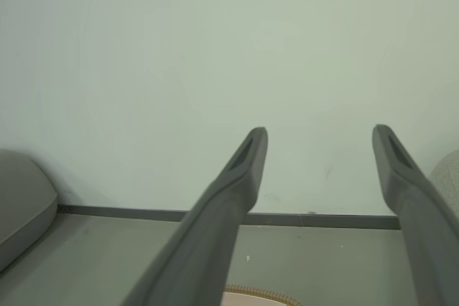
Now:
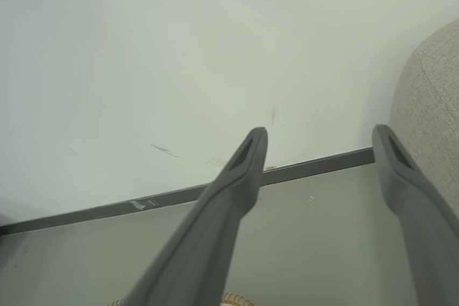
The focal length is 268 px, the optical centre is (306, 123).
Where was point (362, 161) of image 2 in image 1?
[393, 227]
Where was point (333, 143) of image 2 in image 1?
[369, 205]
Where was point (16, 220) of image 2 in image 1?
[85, 204]
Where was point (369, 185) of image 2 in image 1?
[392, 247]
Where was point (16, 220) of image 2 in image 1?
[85, 203]
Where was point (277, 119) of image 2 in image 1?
[331, 176]
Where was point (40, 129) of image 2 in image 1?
[154, 141]
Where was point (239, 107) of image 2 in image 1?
[306, 161]
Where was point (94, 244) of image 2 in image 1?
[150, 240]
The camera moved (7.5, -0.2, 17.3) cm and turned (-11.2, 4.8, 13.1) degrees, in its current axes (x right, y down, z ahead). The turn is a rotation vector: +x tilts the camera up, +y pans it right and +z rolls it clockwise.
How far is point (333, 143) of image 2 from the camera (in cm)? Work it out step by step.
In image 1: (369, 205)
Lens distortion: small
With the camera's turn undone = (369, 205) rotated by (11.2, -4.8, -13.1) degrees = (354, 137)
Parallax in x = 354 − 333 = 21 px
Pixels from centre = 354 − 306 = 48 px
Depth = (focal length × move right − pixels from centre × move ahead) ÷ parallax = (268 × 7.5 − 48 × 17.3) ÷ 21 = (2010 − 830.4) ÷ 21 = 1179.6 ÷ 21 = 56.2 cm
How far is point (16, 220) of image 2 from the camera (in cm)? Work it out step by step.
In image 1: (85, 203)
Lens distortion: too large to triangulate
Estimated depth ≈ 80.3 cm
